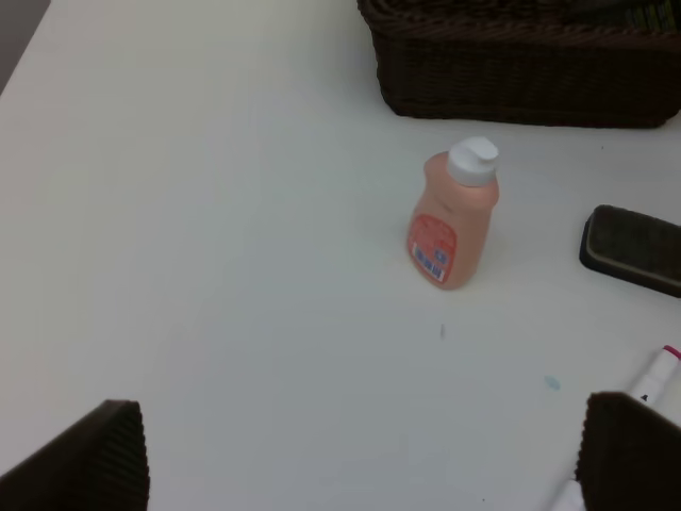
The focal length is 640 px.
What distance separates the pink bottle seen at (x=451, y=223) from the camera? 382 mm
What distance separates the eraser seen at (x=633, y=248) from the camera? 448 mm
What distance separates the point at (x=306, y=487) from the camera? 353 mm
What distance separates the point at (x=195, y=426) from the camera? 367 mm
What distance separates the point at (x=77, y=152) from the camera? 475 mm
What distance separates the point at (x=448, y=481) from the camera? 361 mm
I want to know how far the point at (x=660, y=22) is from the camera. 476 mm
How far is the point at (x=660, y=22) from the pink bottle seen at (x=451, y=223)? 244 mm
